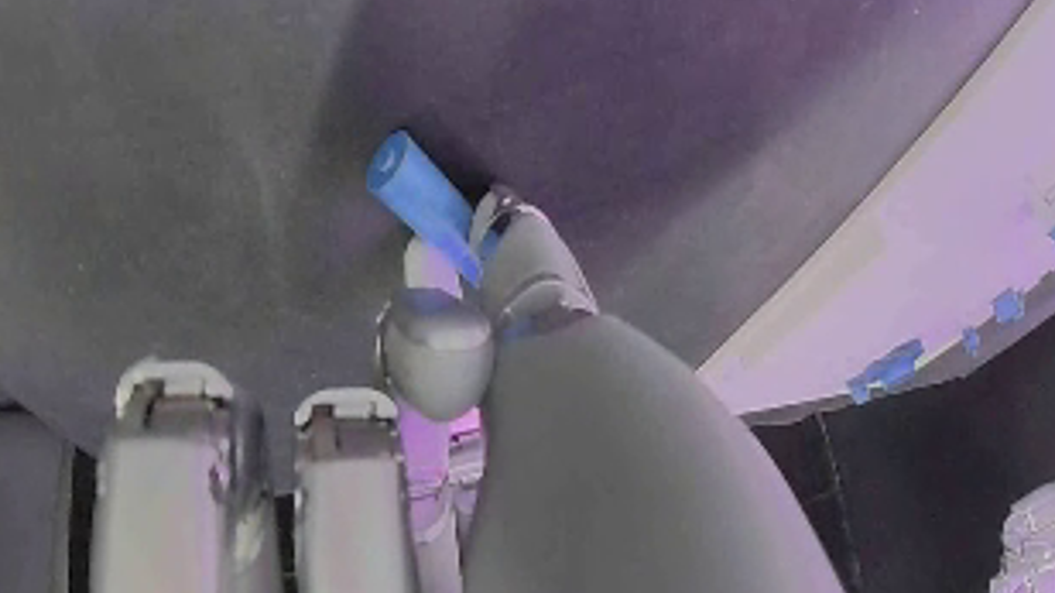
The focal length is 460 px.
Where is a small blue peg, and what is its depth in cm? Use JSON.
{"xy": [416, 183], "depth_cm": 10.5}
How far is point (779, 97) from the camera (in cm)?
11.7
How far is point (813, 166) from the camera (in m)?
0.14
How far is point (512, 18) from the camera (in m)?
0.09
